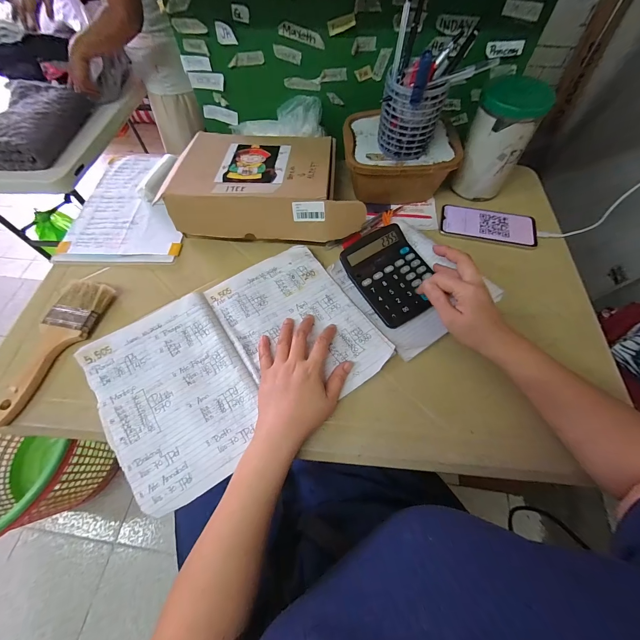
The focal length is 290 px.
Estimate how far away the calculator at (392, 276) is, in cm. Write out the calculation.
Edges: (362, 237), (421, 313)
Actual size across the line of sight ~ 15.0 cm
Size in pixels = sqrt((421 - 362)**2 + (313 - 237)**2) = 96 px
Distance from the camera = focal length * actual size / size in pixels = 290 * 15.0 / 96 = 45.3 cm
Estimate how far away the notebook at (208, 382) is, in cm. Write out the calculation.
Edges: (106, 441), (363, 314)
Actual size across the line of sight ~ 40.0 cm
Size in pixels = sqrt((363 - 106)**2 + (441 - 314)**2) = 287 px
Distance from the camera = focal length * actual size / size in pixels = 290 * 40.0 / 287 = 40.4 cm
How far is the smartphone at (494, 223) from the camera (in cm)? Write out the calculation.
Edges: (440, 218), (536, 233)
Actual size across the line of sight ~ 17.3 cm
Size in pixels = sqrt((536 - 440)**2 + (233 - 218)**2) = 97 px
Distance from the camera = focal length * actual size / size in pixels = 290 * 17.3 / 97 = 51.7 cm
